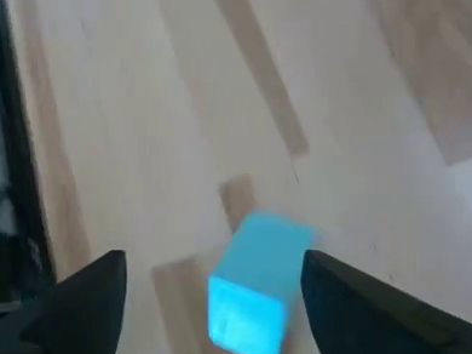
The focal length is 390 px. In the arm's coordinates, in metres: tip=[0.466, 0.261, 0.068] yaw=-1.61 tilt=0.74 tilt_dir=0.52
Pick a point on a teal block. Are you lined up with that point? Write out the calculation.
Teal block: at (257, 289)
Going straight down, the gripper lands at: (249, 274)
Gap right in the picture ≈ 0.003 m
Gap up in the picture ≈ -0.005 m
Picture right, in the arm's axes = (cos(yaw), sin(yaw)) = (cos(-1.61), sin(-1.61)) = (-0.039, -0.999)
Picture up, in the arm's axes = (-sin(yaw), cos(yaw)) = (0.999, -0.039)
Move = gap right · picture right + gap up · picture up = 0.003 · (-0.039, -0.999) + (-0.005) · (0.999, -0.039) = (-0.005, -0.003) m
New position = tip + move = (0.466, 0.261) + (-0.005, -0.003) = (0.461, 0.258) m
Length of the move = √((-0.005)² + (-0.003)²) = 0.006 m
Lined up (within 0.02 m)? 0.006 < 0.02, so yes
